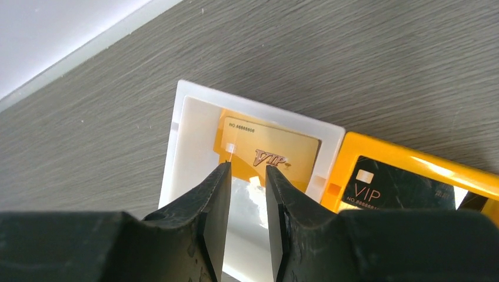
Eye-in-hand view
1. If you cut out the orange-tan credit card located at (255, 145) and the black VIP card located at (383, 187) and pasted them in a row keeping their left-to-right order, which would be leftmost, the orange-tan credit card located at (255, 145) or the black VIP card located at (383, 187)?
The orange-tan credit card.
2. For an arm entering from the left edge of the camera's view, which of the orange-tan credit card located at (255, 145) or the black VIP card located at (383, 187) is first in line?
The orange-tan credit card.
